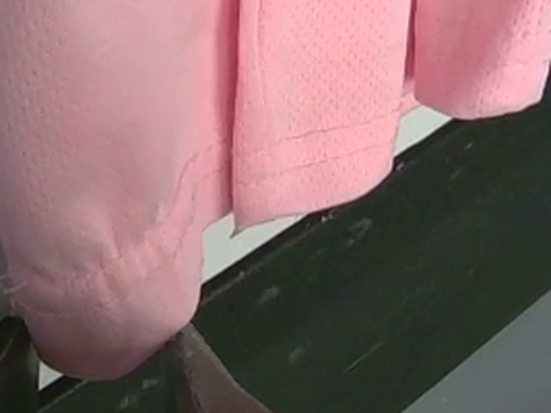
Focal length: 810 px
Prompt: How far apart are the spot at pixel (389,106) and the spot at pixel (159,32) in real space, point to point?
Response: 57 mm or so.

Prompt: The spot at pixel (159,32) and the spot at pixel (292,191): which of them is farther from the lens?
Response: The spot at pixel (292,191) is more distant.

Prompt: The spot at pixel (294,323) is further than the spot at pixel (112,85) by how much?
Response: I'd say 99 mm.

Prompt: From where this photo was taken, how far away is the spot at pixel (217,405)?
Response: It's roughly 98 mm from the lens.

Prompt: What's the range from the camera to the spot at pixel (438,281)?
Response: It's 253 mm away.

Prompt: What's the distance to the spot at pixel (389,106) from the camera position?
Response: About 158 mm.

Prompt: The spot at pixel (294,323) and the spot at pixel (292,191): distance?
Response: Close to 64 mm.

